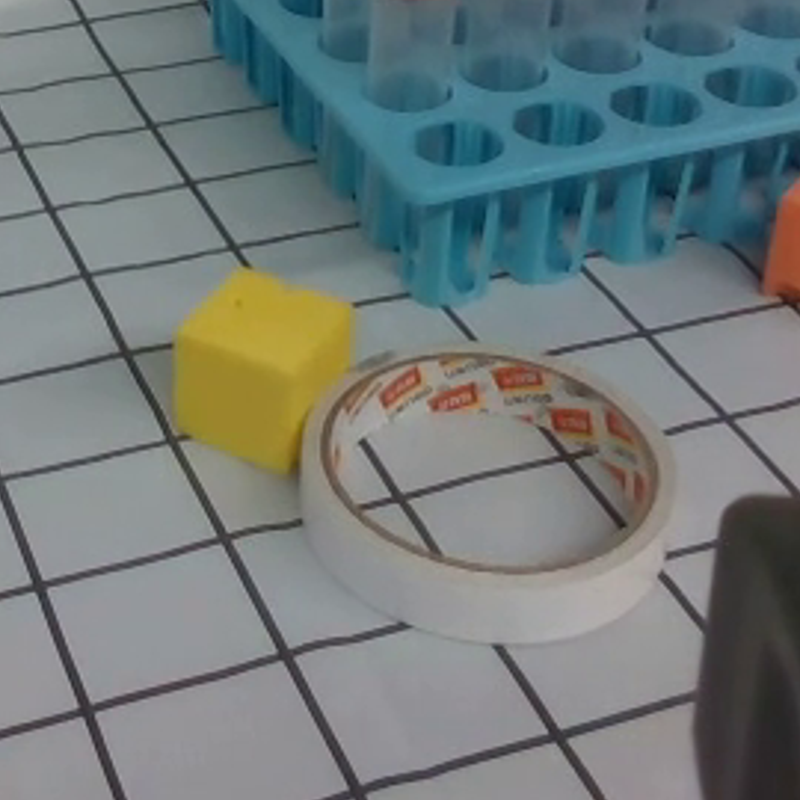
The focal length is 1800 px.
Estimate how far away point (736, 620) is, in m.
0.110
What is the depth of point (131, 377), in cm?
50.5
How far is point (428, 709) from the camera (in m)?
0.406
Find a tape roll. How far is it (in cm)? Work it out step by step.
Location: (466, 600)
Edge pixels: (304, 467), (664, 524)
Size in the image = √((664 - 304)² + (524 - 467)²) = 364 px
Real size ≈ 8.7 cm
Distance = focal length · real size / size in the image = 1800 · 8.7 / 364 = 43.0 cm
